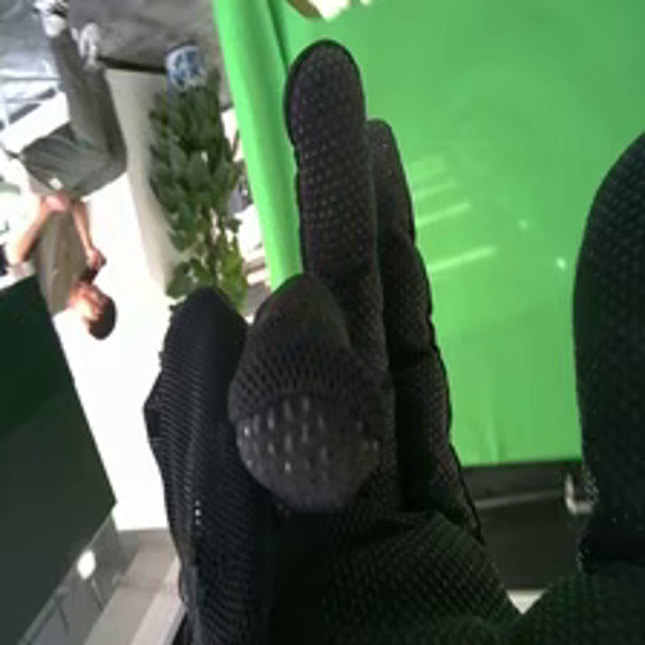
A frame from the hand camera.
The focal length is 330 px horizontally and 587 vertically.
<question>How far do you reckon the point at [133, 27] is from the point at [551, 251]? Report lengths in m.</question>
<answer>Close to 2.586 meters.</answer>
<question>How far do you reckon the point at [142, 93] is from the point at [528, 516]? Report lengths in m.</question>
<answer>Close to 3.579 meters.</answer>
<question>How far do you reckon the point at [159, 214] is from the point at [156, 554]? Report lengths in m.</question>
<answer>Close to 1.785 meters.</answer>
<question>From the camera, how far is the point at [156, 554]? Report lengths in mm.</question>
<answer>Its depth is about 3050 millimeters.</answer>
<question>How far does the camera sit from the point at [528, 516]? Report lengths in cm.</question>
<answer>Roughly 242.3 centimeters.</answer>
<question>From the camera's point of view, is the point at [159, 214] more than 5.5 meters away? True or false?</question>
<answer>False</answer>
